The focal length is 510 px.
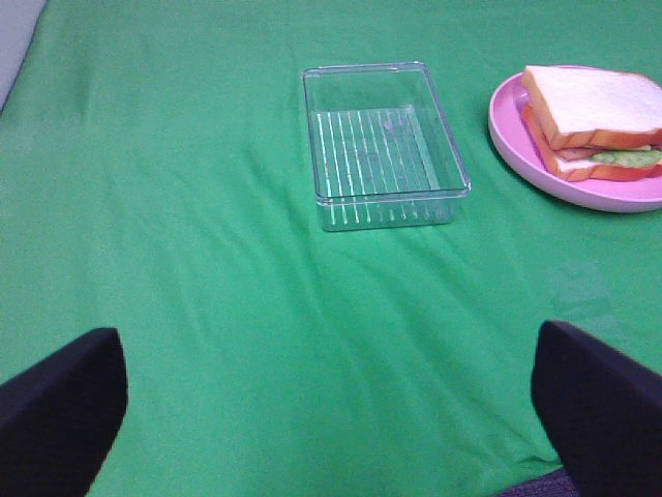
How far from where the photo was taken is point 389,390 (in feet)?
1.200

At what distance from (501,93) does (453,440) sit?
366 millimetres

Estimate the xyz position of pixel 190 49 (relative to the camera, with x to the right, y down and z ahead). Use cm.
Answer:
(-17.3, -22.1, 64.4)

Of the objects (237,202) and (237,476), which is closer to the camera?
(237,476)

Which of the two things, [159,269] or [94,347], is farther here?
[159,269]

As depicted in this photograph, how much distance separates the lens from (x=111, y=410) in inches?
4.42

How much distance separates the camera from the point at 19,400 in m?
0.084

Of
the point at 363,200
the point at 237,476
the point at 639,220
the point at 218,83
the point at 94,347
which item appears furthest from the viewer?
the point at 218,83

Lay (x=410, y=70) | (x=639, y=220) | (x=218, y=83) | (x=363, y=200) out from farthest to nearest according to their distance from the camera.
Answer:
(x=218, y=83) → (x=410, y=70) → (x=639, y=220) → (x=363, y=200)

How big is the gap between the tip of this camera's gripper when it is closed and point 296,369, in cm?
26.7

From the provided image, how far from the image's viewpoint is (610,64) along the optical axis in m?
0.628

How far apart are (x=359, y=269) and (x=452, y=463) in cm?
16.2

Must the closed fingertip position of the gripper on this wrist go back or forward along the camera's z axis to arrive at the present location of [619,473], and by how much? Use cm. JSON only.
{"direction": "back", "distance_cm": 3.0}

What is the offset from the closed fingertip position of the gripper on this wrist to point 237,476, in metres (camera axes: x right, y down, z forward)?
(-0.059, 0.129, 0.209)

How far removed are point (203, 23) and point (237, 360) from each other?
487mm

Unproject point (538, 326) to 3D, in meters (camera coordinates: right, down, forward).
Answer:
(0.163, 0.079, 0.400)

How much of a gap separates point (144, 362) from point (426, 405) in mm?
207

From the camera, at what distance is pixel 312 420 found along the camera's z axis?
352mm

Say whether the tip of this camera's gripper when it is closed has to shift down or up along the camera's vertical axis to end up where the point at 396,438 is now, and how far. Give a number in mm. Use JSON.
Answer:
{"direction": "down", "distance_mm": 111}

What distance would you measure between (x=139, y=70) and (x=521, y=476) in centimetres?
56.6

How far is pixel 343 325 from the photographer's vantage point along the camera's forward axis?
1.307 feet

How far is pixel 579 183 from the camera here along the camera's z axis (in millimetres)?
491

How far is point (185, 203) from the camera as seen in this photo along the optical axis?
1.570 ft

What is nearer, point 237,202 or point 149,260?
point 149,260

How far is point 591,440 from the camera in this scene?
10.0 cm

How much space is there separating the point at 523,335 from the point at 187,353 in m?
0.256

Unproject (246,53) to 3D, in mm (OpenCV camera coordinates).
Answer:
(-102, -214, 638)
